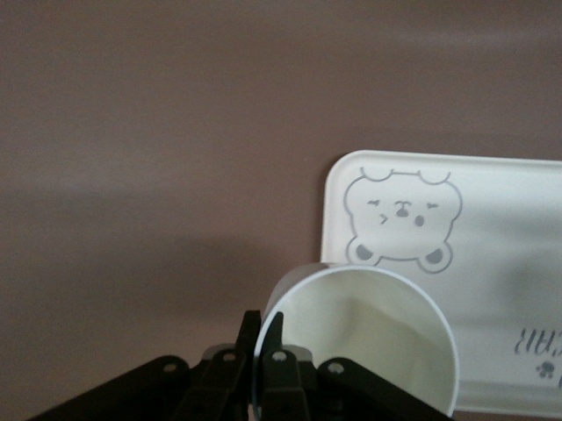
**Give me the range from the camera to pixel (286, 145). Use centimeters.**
30.0 centimeters.

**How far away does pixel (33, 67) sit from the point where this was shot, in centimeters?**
30.2 centimeters.

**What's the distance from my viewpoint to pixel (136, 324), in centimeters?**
31.1 centimeters.

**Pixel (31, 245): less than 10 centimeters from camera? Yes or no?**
No.

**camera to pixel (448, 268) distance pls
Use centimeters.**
29.9 centimeters.

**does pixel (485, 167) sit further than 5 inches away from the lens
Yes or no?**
Yes.

